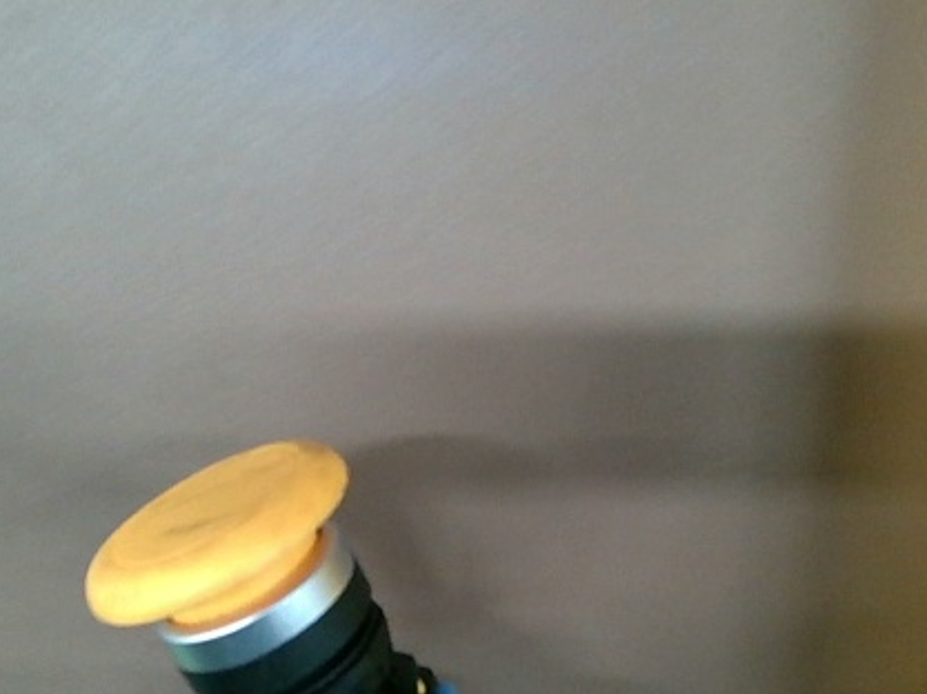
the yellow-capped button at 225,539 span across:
4.0 centimetres
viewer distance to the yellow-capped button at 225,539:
11.7 centimetres
